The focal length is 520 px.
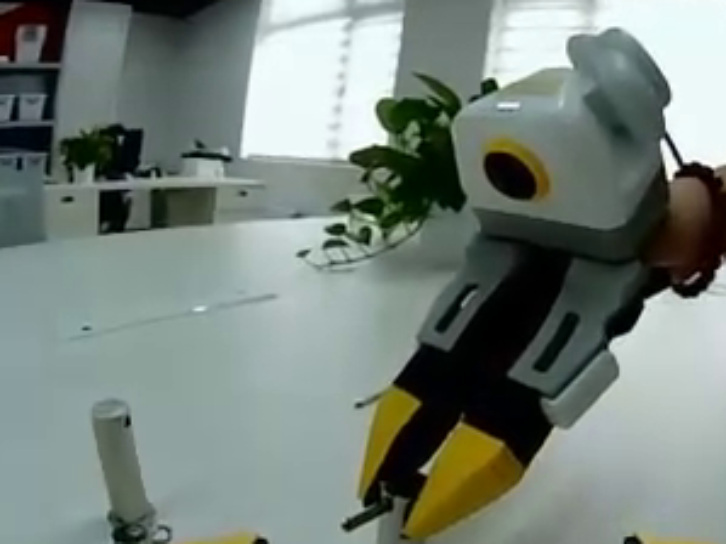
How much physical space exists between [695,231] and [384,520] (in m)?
0.184

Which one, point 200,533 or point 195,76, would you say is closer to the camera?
point 200,533

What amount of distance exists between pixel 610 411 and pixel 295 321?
1.115 ft

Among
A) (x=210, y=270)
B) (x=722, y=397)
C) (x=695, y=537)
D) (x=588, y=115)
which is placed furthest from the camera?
(x=210, y=270)

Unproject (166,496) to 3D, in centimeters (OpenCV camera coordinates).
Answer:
(-11.2, 11.9, 24.9)

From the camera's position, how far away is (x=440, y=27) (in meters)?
2.857

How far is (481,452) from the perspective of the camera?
164 mm

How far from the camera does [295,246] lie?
1.022 metres

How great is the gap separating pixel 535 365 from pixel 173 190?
385.8 cm

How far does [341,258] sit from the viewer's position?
3.038ft

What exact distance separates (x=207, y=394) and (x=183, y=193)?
137.86 inches

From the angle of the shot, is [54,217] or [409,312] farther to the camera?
[54,217]

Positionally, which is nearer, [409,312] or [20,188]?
[409,312]

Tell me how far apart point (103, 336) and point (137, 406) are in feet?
0.540

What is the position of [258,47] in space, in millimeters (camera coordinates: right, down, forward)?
(-982, -2012, 4258)

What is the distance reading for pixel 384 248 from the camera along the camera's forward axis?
1.006 meters

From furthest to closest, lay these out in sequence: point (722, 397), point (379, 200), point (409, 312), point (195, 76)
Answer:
point (195, 76) > point (379, 200) > point (409, 312) > point (722, 397)

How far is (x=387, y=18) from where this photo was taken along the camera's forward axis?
3.246 m

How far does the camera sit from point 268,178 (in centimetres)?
414.2

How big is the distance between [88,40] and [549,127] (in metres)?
5.832

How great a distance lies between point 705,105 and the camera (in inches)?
75.57

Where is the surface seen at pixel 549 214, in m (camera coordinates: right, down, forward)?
(0.069, -0.022, 0.183)

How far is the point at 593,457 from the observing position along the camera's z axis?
310mm
